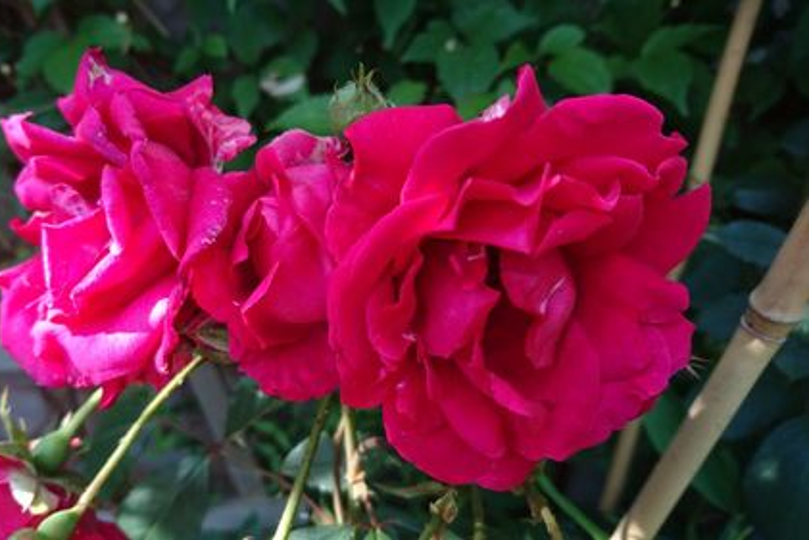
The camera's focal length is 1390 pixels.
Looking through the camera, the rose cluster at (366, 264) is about 11.3in away.
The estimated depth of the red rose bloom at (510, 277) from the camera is 11.5in.
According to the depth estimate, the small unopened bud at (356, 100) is 12.6in from the camera.
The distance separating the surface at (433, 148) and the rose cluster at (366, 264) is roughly 1.1in.
